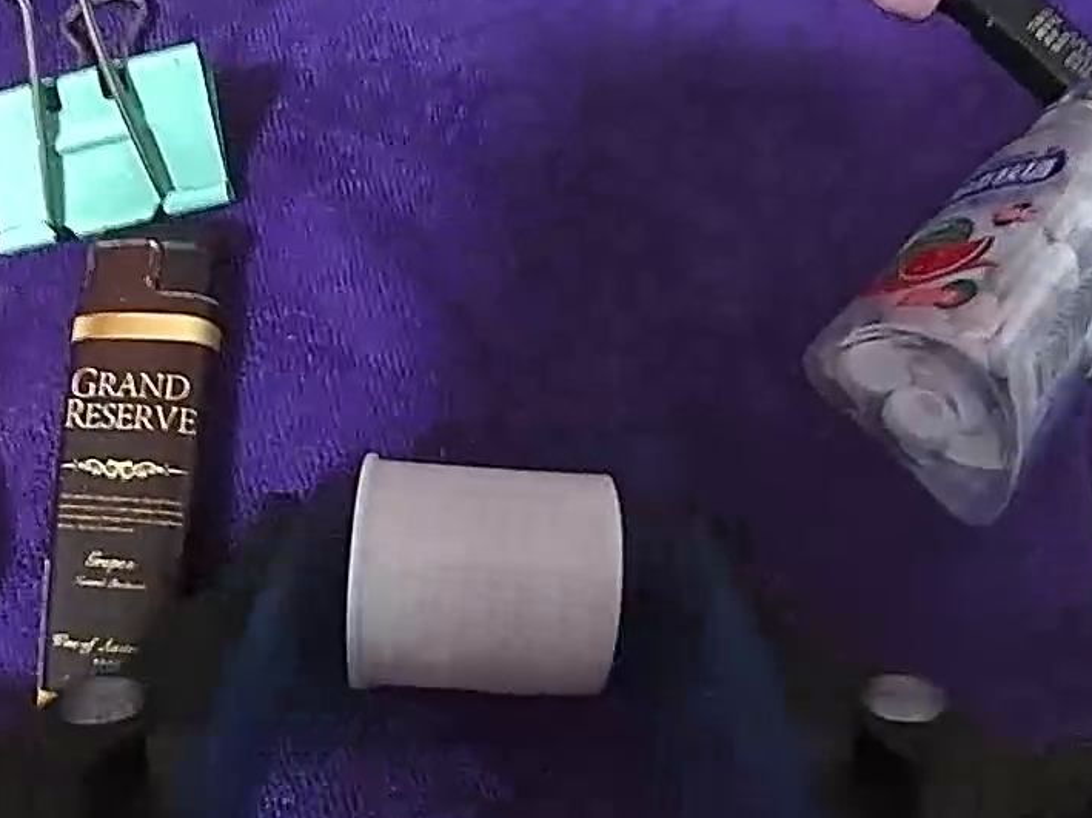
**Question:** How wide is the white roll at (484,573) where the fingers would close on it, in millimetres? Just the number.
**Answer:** 31

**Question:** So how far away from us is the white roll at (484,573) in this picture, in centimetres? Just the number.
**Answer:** 10.3

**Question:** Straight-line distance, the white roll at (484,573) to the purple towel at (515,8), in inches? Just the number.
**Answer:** 4.4

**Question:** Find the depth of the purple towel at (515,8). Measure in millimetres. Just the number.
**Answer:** 176

